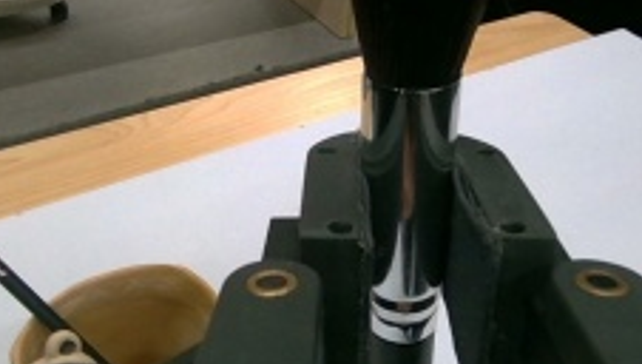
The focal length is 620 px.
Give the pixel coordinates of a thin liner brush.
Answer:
(4,271)

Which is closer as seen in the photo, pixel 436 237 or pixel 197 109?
pixel 436 237

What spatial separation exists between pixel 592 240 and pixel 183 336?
0.27m

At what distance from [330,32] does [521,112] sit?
142.2 centimetres

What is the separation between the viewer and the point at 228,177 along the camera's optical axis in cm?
41.9

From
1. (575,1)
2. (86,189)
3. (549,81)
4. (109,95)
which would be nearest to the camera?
(86,189)

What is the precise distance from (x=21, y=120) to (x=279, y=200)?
123.6 cm

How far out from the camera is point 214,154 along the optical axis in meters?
0.44

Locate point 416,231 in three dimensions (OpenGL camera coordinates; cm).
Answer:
(1.4, -0.7, -8.8)

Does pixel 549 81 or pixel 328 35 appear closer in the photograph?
pixel 549 81

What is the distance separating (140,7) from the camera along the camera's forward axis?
190.0cm

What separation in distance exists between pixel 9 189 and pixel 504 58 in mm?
459

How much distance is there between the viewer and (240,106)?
0.52 metres

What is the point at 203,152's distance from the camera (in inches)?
18.41

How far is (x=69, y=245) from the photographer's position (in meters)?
0.36

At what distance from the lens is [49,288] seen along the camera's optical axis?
13.44 inches

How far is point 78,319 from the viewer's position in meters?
0.25

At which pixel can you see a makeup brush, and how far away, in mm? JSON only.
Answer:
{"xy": [416, 95], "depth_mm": 79}

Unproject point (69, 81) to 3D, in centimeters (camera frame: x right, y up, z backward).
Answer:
(-63.6, 25.7, -156.7)
